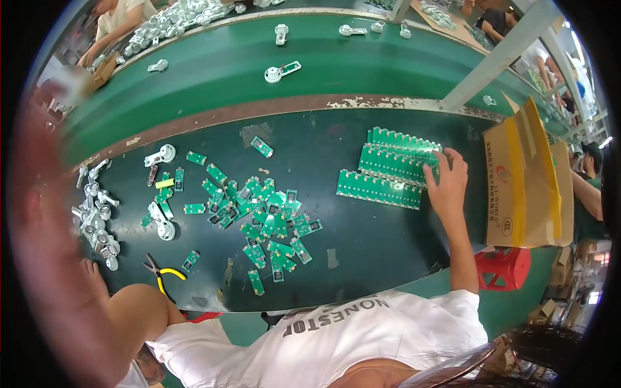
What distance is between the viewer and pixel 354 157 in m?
0.390

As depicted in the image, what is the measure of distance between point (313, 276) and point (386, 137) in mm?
316

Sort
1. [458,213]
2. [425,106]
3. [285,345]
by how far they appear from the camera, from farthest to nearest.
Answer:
[425,106]
[458,213]
[285,345]

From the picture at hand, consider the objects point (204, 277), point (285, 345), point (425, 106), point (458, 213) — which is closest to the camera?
point (285, 345)

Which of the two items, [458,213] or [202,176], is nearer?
[458,213]

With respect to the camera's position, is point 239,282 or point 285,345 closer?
point 285,345

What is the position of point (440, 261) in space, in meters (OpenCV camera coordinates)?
(0.293, 0.163, 0.368)

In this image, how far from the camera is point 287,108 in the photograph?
39.9cm

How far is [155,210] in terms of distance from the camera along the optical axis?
13.31 inches

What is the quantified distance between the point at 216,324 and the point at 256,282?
115 mm

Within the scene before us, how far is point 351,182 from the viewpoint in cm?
38.0

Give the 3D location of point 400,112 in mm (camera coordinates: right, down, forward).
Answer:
(211, -185, 418)

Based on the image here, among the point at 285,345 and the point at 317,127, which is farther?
the point at 317,127

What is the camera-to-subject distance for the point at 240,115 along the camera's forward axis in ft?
1.286

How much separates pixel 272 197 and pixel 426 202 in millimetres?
323

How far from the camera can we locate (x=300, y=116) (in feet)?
1.311

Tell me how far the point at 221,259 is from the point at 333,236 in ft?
0.729

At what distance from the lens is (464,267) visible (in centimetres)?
29.0

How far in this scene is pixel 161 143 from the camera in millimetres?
370

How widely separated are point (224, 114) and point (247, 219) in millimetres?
237

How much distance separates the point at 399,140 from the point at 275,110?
0.899 feet

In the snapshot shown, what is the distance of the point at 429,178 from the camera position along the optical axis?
13.35 inches

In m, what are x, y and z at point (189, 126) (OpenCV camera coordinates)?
(-0.283, -0.147, 0.379)
